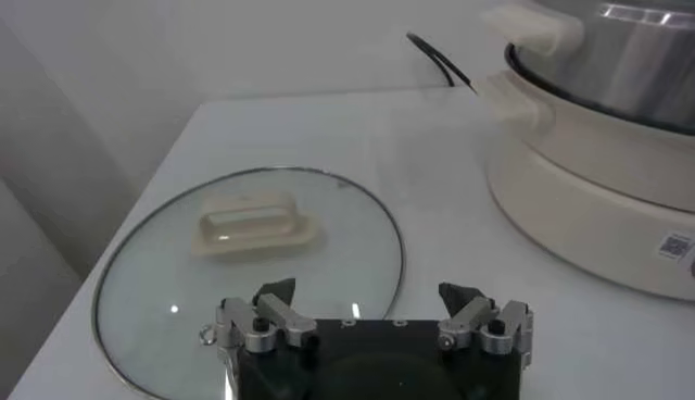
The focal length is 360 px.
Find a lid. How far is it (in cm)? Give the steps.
Location: (312, 226)
Endpoints: (101, 347), (383, 204)
Apparent size = √((383 - 101)² + (347 - 204)²) = 316 px
True size ≈ 28.3 cm
Depth = focal length × true size / apparent size = 360 × 28.3 / 316 = 32.2 cm
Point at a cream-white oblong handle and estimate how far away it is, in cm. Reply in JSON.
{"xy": [519, 110], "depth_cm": 28.9}
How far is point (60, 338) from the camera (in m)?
0.290
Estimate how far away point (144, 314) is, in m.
0.298
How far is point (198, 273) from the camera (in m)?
0.330
